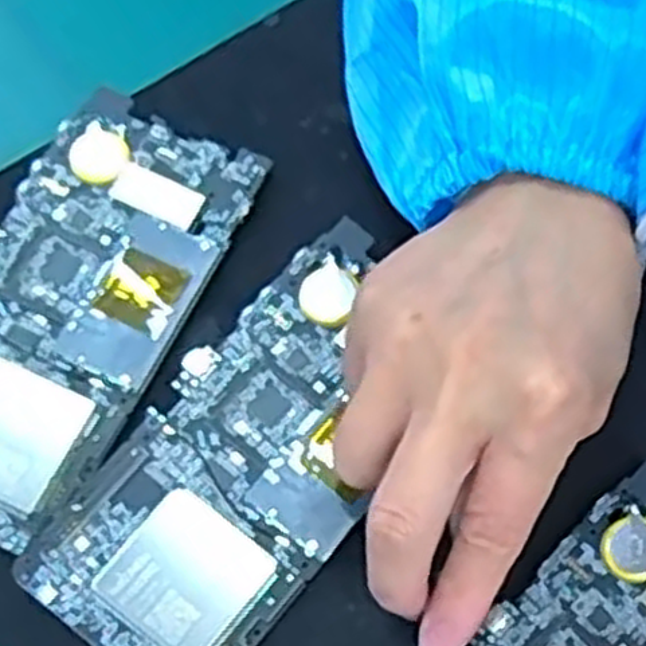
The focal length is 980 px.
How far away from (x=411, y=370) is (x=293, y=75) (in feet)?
0.534

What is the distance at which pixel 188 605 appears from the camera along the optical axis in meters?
0.293

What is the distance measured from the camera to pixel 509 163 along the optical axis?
0.953 feet

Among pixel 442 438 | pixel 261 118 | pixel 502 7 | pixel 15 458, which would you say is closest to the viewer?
pixel 442 438

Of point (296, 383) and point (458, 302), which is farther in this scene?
point (296, 383)

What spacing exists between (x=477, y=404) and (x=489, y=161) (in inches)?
3.11

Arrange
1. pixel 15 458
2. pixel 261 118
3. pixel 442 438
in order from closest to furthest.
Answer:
pixel 442 438 → pixel 15 458 → pixel 261 118

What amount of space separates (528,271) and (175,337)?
121 mm

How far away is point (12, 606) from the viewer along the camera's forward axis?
11.78 inches

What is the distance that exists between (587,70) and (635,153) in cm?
2.7

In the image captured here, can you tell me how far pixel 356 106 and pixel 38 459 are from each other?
0.502ft

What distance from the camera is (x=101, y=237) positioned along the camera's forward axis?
34.9 cm

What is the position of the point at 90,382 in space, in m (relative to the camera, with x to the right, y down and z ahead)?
(-0.074, 0.020, 0.328)

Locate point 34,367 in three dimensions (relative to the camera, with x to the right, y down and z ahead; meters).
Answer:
(-0.092, 0.016, 0.331)

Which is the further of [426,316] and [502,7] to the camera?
[502,7]

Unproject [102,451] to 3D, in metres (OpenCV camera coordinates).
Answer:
(-0.069, 0.041, 0.317)

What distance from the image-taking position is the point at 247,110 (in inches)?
14.85

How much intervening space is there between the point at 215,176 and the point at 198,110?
0.033 metres

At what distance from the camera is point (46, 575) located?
0.299 m

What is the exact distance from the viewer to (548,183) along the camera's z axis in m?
0.289

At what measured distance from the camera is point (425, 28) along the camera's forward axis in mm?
298

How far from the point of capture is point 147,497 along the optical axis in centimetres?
30.7

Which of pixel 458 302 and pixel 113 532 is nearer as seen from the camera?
pixel 458 302
